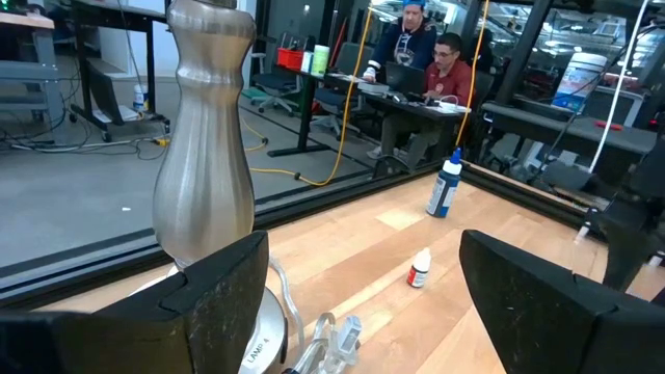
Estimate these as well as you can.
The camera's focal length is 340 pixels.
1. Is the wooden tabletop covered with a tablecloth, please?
No, the wooden surface is bare.
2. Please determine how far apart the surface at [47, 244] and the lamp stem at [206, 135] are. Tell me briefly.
My estimate is 181.4 cm.
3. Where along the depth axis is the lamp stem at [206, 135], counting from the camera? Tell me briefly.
The lamp stem at [206, 135] sits about 16.1 cm away.
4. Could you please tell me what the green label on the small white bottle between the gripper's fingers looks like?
The label is red, not green.
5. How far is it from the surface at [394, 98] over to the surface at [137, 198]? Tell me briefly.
~162.7 cm
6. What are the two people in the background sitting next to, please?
A dark desk with a laptop.
